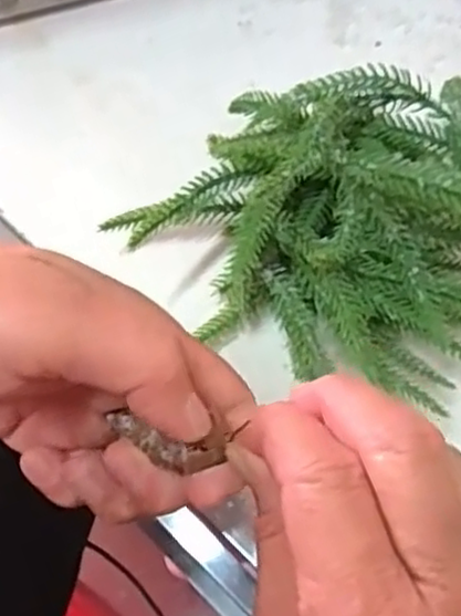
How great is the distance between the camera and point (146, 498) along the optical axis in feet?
0.73

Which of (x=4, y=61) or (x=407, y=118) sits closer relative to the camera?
(x=407, y=118)

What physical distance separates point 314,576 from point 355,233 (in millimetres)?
156

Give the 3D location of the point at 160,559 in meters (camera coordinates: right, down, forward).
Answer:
(-0.088, 0.317, 0.941)

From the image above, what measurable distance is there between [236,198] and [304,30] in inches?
4.76

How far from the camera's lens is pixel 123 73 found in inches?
15.06

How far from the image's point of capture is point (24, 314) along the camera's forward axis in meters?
0.18

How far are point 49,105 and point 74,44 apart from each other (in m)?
0.04

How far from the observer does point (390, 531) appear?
164mm

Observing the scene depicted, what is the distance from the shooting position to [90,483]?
22.3 cm

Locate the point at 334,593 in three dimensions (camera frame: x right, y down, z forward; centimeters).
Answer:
(2.2, 6.0, 15.5)

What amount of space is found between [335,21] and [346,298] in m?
0.17

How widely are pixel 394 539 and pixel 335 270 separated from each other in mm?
148

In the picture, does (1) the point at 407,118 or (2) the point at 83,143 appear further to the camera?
(2) the point at 83,143

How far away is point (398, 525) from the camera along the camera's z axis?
163 mm

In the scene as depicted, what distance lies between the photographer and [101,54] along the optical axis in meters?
0.38

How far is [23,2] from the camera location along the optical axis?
1.258 feet

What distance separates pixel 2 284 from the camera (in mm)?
185

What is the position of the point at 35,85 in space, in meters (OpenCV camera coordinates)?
(-0.094, -0.106, 0.377)

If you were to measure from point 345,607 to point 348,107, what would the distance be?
0.21m
